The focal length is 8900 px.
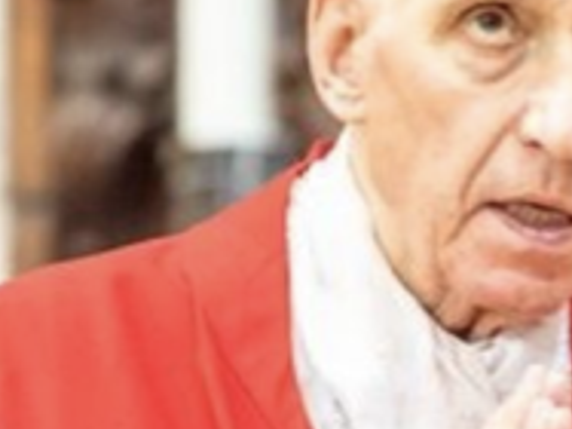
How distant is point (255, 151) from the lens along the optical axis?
6707 mm

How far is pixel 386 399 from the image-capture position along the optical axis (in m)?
5.41

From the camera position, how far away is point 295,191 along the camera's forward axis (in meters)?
5.56

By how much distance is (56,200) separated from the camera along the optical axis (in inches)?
346

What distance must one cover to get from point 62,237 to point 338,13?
3.49m

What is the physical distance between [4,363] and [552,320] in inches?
13.2

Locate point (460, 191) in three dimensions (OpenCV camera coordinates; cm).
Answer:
(10, -1, 521)

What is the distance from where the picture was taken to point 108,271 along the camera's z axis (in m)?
5.55

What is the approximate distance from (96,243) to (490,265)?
3.59m

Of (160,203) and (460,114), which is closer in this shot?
(460,114)

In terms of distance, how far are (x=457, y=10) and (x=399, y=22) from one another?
0.19ft

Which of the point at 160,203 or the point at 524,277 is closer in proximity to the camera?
the point at 524,277

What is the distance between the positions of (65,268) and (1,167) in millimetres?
3420

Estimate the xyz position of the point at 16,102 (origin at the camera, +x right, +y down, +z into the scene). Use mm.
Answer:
(-271, -112, 8950)

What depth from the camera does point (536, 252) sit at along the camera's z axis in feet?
17.0

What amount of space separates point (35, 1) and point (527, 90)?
3708mm

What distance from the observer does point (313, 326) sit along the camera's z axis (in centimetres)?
546

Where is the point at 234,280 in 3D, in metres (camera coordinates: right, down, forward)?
(-0.03, 0.04, 5.50)

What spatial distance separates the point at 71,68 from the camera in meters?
8.80

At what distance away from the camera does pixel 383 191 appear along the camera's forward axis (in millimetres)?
5335
